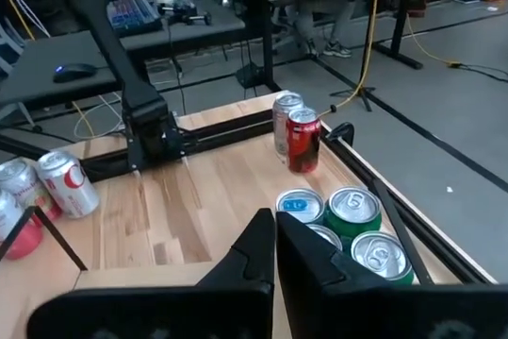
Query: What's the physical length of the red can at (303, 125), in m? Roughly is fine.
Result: 0.13 metres
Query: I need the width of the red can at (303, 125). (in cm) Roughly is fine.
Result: 6 centimetres
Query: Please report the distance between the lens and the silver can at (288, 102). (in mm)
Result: 621 millimetres
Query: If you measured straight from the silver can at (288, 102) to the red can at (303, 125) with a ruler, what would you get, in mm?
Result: 83 millimetres
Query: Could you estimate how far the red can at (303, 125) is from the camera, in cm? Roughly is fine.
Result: 56 centimetres
